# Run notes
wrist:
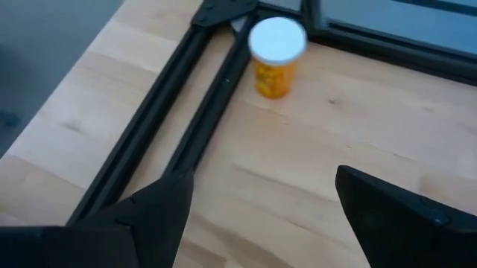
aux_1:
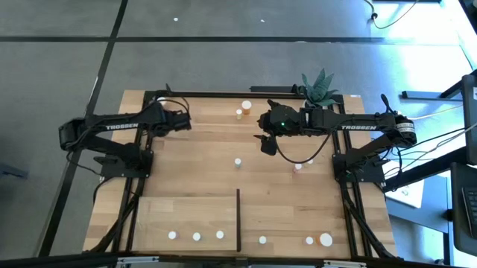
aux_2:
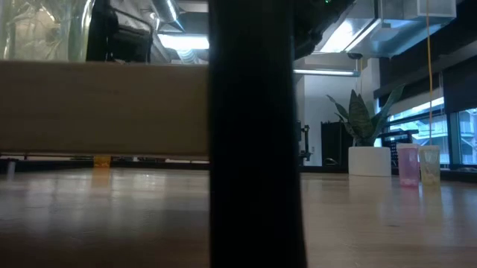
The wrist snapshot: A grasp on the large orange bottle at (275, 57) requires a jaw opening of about 42 millimeters.
